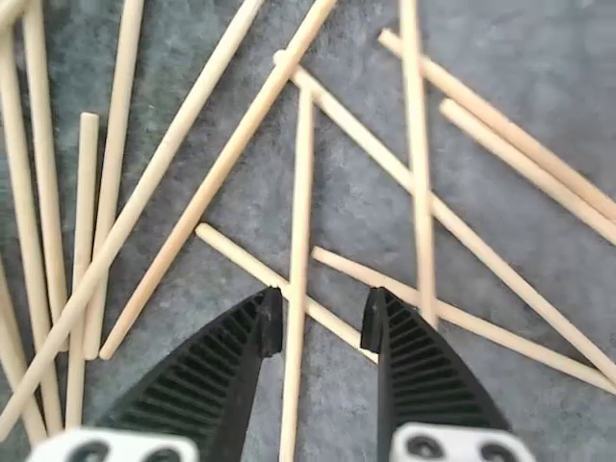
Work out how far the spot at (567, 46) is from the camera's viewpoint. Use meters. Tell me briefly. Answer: 0.150 m or so.
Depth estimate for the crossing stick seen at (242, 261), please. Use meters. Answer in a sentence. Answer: That's 0.157 m.
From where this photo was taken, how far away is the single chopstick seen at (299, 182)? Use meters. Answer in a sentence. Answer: It's about 0.151 m away.
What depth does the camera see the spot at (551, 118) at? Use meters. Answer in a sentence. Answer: Its depth is about 0.154 m.
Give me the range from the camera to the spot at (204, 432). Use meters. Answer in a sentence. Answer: That's 0.079 m.
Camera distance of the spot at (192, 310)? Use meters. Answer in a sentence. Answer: The camera is 0.164 m from the spot at (192, 310).
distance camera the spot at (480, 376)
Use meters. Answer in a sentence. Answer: It's about 0.172 m away.
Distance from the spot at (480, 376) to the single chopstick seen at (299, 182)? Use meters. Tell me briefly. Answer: Roughly 0.105 m in a straight line.
